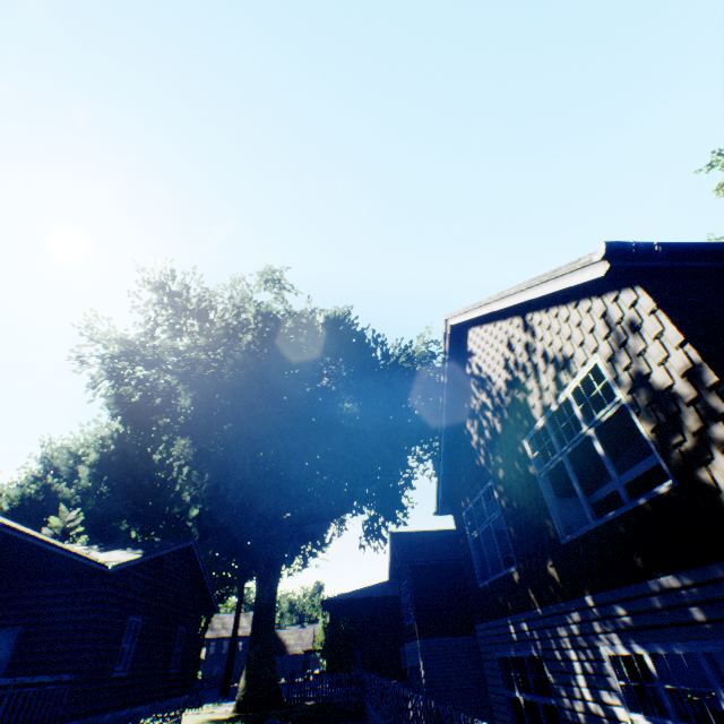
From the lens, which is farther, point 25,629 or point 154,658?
point 154,658

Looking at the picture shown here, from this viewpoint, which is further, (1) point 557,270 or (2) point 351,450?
(2) point 351,450

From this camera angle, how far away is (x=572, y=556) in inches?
245

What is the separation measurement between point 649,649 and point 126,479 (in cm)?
2251

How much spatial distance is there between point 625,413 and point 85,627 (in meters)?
18.6

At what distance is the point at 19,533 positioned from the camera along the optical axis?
25.2ft

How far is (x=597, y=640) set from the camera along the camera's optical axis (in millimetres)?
5668

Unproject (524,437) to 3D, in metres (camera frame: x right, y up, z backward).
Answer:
(3.49, -1.62, -7.79)

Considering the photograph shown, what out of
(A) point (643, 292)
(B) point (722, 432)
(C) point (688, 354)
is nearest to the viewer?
(B) point (722, 432)

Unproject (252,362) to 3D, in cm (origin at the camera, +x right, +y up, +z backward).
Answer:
(-752, -4, -2495)

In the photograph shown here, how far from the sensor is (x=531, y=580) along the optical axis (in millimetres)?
7598

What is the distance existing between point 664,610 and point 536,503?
286cm

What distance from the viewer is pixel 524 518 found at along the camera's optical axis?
783cm

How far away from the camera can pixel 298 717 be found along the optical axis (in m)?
16.1

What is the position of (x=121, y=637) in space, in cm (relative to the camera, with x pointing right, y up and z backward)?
(-803, -920, -1209)

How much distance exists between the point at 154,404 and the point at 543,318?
24.6 meters

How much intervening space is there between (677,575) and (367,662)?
4114 centimetres

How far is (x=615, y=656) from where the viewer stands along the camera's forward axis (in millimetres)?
5516

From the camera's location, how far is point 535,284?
251 inches

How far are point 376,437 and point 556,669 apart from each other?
22.4m

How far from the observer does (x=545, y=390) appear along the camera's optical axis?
6.96 m

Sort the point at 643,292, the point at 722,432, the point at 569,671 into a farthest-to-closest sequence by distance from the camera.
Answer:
the point at 569,671, the point at 643,292, the point at 722,432

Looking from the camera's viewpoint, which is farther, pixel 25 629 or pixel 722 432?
pixel 25 629
